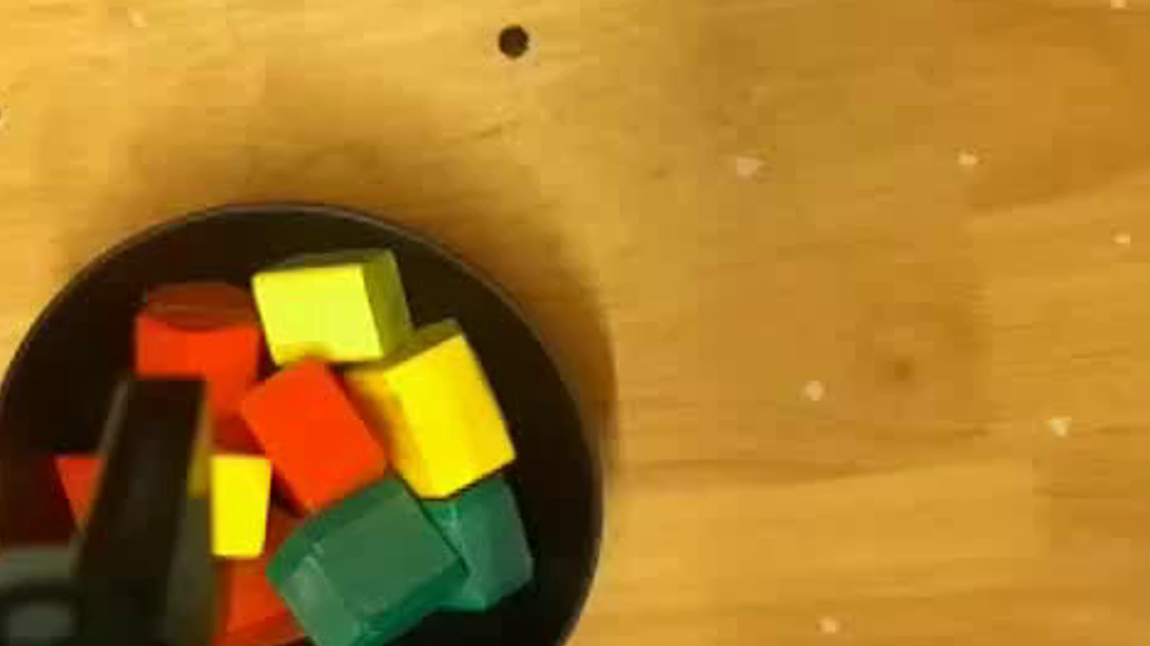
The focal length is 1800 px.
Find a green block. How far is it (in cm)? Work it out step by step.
Location: (367, 568)
Edge pixels: (296, 614), (431, 524)
Size in the image = sqrt((431 - 296)^2 + (614 - 524)^2) = 162 px
Actual size ≈ 4.7 cm
Depth = focal length * actual size / size in the image = 1800 * 4.7 / 162 = 52.2 cm
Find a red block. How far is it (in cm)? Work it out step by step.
Location: (313, 433)
Edge pixels: (279, 372), (347, 493)
Size in the image = sqrt((347 - 279)^2 + (493 - 372)^2) = 139 px
Actual size ≈ 4.1 cm
Depth = focal length * actual size / size in the image = 1800 * 4.1 / 139 = 53.1 cm
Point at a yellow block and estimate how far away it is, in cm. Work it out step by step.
Location: (421, 396)
Edge pixels: (403, 353), (473, 479)
Size in the image = sqrt((473 - 403)^2 + (479 - 353)^2) = 144 px
Actual size ≈ 4.2 cm
Depth = focal length * actual size / size in the image = 1800 * 4.2 / 144 = 52.5 cm
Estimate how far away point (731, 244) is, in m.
0.532
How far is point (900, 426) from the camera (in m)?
0.542
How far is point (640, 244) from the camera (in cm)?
53.4
